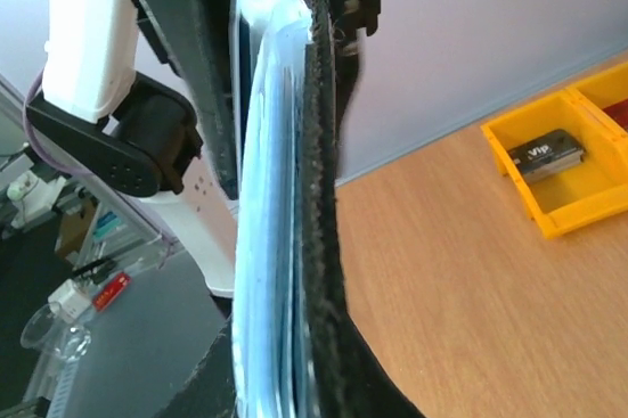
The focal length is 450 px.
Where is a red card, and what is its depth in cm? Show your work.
Pixel: (121, 280)
Opposite edges: (95, 306), (127, 275)
Apparent span = √((127 - 95)² + (306 - 275)²) = 45 px
True span ≈ 8.7 cm
Depth = focal length × true span / apparent span = 450 × 8.7 / 45 = 87.0 cm
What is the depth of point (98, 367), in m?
0.794
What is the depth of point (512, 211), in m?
0.607
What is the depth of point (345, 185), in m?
0.818
